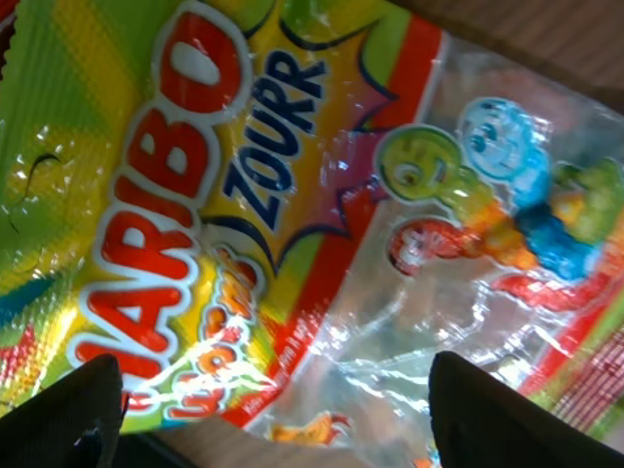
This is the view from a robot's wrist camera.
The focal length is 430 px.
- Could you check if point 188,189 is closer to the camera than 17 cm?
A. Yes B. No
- A
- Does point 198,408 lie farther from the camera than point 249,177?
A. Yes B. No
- A
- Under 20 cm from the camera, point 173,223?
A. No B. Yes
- B
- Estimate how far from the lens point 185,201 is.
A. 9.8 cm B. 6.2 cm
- A
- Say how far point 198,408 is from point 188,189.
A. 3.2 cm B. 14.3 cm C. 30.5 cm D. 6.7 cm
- D
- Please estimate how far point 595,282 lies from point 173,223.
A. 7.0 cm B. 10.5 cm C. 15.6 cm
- B
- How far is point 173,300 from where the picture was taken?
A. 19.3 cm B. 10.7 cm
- B
